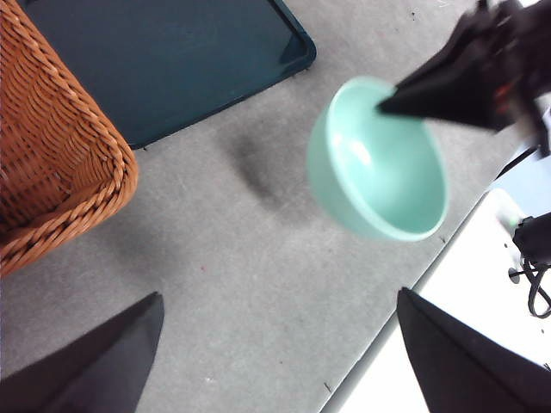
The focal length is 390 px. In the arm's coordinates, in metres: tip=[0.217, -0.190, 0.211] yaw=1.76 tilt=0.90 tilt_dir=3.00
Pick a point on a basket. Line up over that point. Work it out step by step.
Basket: at (70, 171)
Where the gripper would land: (180, 362)
Error right in the image ≈ -0.095 m
Error up in the image ≈ 0.119 m
Image right, in the arm's axes = (cos(yaw), sin(yaw)) = (cos(1.76), sin(1.76)) = (-0.188, 0.982)
Image up, in the arm's axes = (-sin(yaw), cos(yaw)) = (-0.982, -0.188)
Move = error right × image right + error up × image up = -0.095 × (-0.188, 0.982) + 0.119 × (-0.982, -0.188) = (-0.099, -0.116) m
New position = tip + move = (0.217, -0.190) + (-0.099, -0.116) = (0.118, -0.306) m
Distance to move = √((-0.099)² + (-0.116)²) = 0.153 m
Lined up already (within 0.02 m)? 0.153 ≥ 0.02, so no
